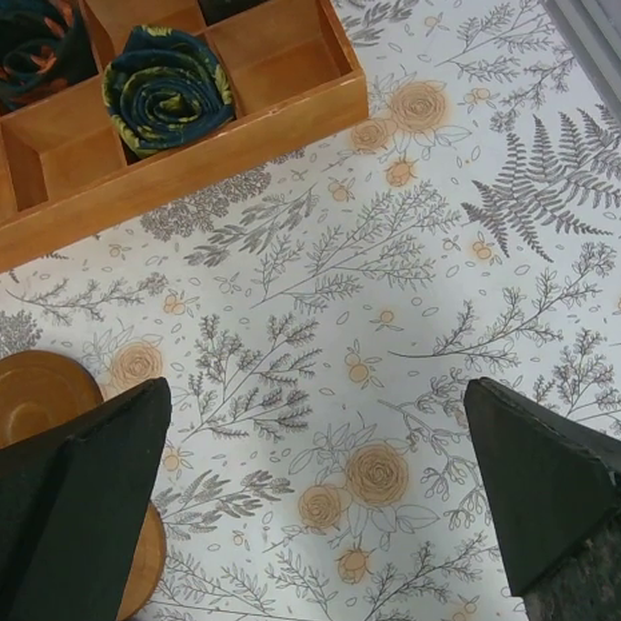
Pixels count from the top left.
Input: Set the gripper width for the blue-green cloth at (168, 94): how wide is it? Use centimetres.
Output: 8.2
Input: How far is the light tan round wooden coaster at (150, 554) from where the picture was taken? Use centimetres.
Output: 32.8
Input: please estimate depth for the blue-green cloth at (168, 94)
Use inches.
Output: 14.6
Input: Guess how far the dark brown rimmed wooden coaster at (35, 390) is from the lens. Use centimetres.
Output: 36.7
